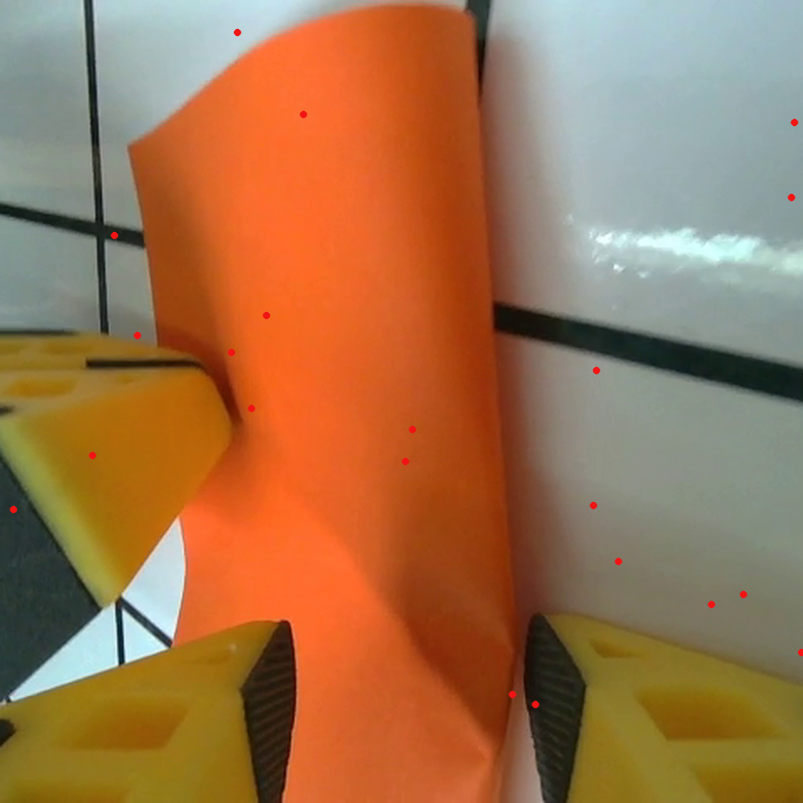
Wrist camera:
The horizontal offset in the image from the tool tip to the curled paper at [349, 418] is 1 centimeter to the left.
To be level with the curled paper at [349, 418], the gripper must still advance 2 centimeters.
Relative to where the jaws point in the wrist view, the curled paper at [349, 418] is 3 centimeters up.
